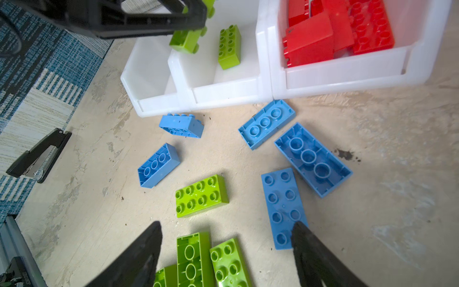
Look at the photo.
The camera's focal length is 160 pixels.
Operator: Seen from the camera, does reaching the lime green lego seen at column 195, row 272 from its right put the hand between the blue lego seen at column 276, row 114 and the lime green lego seen at column 195, row 272? Return JSON.
Robot: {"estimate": "yes"}
Operator: If the blue lego seen at column 276, row 114 and the studs-up green brick seen at column 199, row 197 swapped places, on which side of the blue lego seen at column 276, row 114 would the studs-up green brick seen at column 199, row 197 then be in the image, right or left? Return JSON.
Robot: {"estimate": "right"}
Operator: A curtain is lowered over the photo from its top edge. Which of the studs-up green brick seen at column 199, row 197 or the lime green lego seen at column 195, row 272 gets covered first? Return JSON.
Robot: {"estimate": "the studs-up green brick"}
